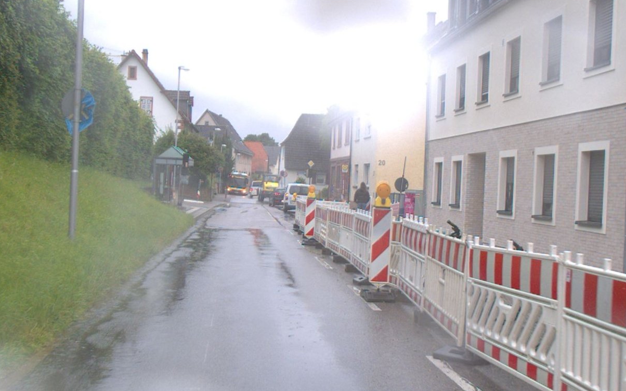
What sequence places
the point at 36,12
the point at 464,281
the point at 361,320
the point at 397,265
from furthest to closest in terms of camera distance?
the point at 36,12
the point at 397,265
the point at 361,320
the point at 464,281

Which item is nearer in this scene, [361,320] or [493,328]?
[493,328]

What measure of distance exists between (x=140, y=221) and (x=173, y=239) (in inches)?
41.2

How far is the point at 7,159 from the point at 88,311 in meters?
9.17

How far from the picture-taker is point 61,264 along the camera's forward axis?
11.5m

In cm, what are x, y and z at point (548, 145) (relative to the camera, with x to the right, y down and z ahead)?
(521, -105, 1896)

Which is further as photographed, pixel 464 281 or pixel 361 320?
pixel 361 320

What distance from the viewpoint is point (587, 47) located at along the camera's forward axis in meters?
17.1

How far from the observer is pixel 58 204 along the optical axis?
1692 centimetres

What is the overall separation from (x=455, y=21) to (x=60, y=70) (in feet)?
46.0

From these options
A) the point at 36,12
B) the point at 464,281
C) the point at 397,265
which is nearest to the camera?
the point at 464,281

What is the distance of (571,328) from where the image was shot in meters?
5.79

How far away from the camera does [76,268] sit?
11020mm

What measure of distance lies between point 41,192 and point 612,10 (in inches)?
467

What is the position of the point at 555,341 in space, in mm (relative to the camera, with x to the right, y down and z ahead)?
(1724, 991, 6123)

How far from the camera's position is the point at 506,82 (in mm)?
22138

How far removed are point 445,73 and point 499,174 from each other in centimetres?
710

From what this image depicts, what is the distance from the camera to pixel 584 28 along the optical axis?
1738 cm

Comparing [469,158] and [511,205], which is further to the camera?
[469,158]

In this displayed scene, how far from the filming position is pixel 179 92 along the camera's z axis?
73.1 meters

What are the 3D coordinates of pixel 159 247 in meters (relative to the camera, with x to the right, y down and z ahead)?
(-3.68, 1.18, 19.99)

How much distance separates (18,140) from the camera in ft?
69.3

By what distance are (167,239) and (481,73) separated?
1011 centimetres
